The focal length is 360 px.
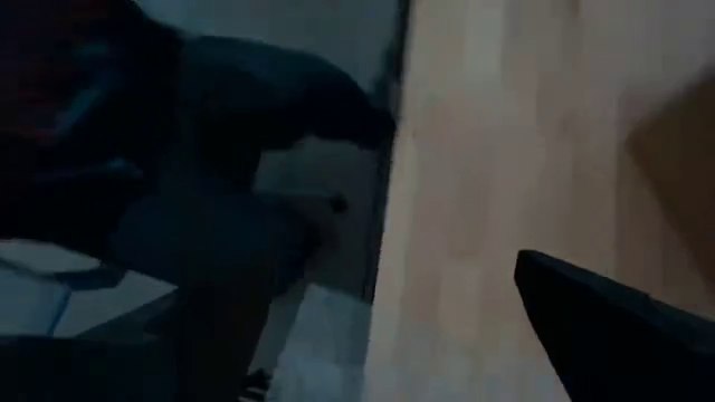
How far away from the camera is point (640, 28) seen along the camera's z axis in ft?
1.254

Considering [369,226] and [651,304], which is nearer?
[651,304]

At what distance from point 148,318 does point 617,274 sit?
41.2cm

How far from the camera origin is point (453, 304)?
1.272ft

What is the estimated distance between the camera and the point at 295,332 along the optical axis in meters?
0.425

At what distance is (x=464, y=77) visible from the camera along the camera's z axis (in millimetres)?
425

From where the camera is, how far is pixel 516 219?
384 millimetres

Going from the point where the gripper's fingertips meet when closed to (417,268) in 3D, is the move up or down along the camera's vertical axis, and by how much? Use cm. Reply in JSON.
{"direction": "down", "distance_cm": 5.5}

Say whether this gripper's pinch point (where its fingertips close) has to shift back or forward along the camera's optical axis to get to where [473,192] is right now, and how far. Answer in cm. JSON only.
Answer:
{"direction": "forward", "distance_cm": 29.2}

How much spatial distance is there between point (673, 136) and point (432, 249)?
0.264m

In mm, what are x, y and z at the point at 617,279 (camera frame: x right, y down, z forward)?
(253, 75, 350)

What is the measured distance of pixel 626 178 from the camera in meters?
0.363

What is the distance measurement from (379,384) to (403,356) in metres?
0.039

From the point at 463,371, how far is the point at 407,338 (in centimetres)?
6.5

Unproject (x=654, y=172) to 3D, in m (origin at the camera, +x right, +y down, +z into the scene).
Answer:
(0.295, -0.030, 0.357)

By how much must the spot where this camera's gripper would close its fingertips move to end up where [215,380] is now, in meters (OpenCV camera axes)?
(-0.040, 0.018, -0.036)

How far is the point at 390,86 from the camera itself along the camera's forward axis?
450 mm

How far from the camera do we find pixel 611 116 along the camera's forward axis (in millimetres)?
376

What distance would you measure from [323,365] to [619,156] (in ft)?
1.264

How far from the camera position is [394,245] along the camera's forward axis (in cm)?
41.6

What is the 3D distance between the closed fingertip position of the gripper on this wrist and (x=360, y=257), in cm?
32.4

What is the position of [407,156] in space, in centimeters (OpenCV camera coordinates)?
(5.8, -5.4, 42.9)

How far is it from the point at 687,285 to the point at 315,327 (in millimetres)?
374

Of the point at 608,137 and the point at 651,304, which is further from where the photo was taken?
the point at 608,137

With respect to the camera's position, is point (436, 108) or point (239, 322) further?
point (436, 108)
